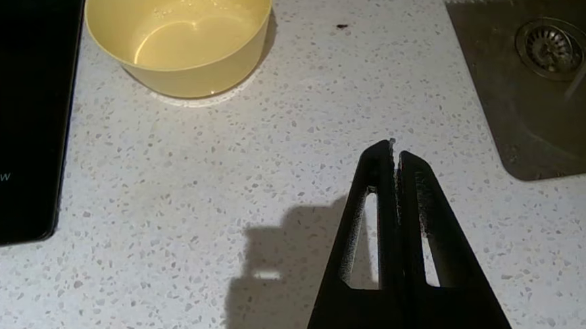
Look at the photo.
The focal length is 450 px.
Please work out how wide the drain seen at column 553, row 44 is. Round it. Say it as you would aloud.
Ten centimetres.
